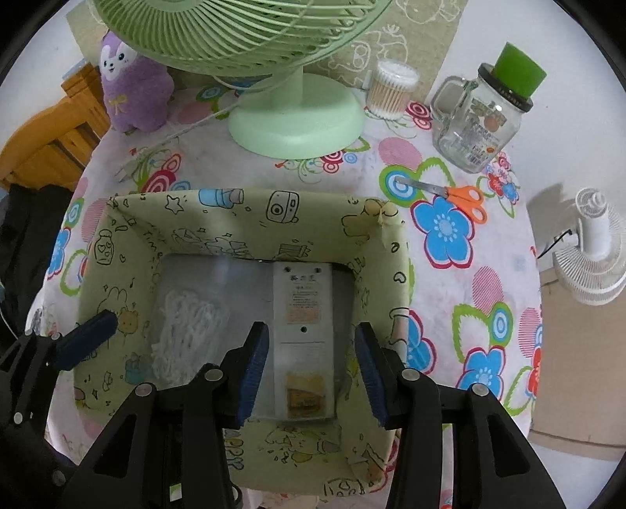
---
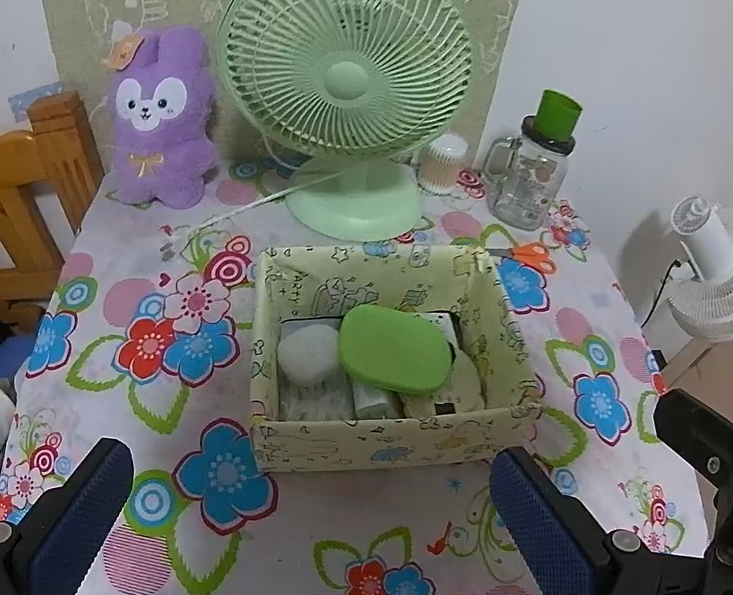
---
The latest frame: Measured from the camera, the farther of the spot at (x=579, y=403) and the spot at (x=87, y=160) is the spot at (x=87, y=160).
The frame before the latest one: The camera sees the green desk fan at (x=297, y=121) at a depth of 23.3 centimetres.
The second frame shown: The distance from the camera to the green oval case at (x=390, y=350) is 32.5 centimetres.
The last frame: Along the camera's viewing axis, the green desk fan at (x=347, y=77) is 29.6 centimetres out.
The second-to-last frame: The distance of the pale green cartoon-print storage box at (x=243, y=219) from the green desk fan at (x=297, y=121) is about 17.1 centimetres.
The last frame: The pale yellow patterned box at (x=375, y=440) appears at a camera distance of 25.8 centimetres.
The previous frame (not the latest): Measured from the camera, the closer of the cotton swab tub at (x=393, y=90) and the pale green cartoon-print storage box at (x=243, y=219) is the pale green cartoon-print storage box.
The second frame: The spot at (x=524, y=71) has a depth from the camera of 51.9 centimetres.
